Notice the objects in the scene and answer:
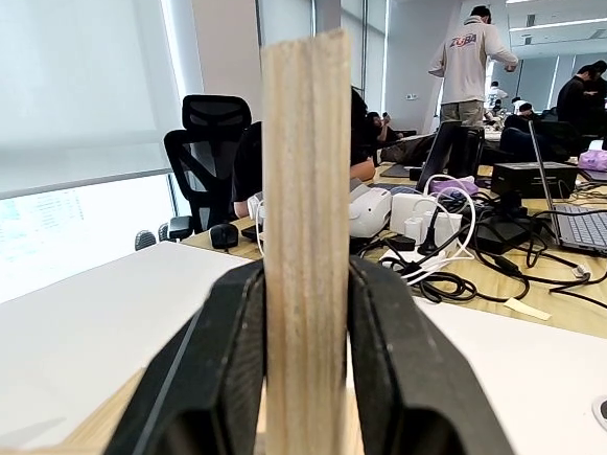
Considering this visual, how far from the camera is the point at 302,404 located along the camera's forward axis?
0.083m

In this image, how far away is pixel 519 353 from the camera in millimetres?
327

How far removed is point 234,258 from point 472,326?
1.335 ft

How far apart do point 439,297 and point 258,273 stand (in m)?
0.410

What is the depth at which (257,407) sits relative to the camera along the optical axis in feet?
0.246

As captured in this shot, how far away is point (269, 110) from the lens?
0.256 feet

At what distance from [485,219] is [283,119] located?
711 millimetres

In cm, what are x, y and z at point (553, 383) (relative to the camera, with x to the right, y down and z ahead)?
(23.4, 14.6, 28.5)

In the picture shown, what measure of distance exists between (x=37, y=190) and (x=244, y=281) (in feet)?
5.472

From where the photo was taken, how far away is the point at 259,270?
84mm

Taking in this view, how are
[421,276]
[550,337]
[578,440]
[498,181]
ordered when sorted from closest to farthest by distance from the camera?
[578,440] < [550,337] < [421,276] < [498,181]

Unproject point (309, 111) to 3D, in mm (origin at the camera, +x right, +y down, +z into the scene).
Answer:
(1, -26, 74)

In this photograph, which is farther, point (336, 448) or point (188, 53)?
point (188, 53)

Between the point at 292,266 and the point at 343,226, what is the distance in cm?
1.6

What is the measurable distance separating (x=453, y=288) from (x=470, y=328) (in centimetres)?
10.5

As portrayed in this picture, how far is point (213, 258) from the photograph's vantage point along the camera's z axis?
60.2 cm

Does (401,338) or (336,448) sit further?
(336,448)

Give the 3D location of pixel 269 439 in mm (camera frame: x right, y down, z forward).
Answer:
(-9, 57, 83)

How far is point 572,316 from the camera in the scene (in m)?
0.396

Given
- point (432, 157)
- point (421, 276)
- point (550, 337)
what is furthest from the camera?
point (432, 157)

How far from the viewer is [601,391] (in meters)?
0.272

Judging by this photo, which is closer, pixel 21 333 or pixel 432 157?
pixel 21 333

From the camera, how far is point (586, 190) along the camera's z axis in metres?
1.048
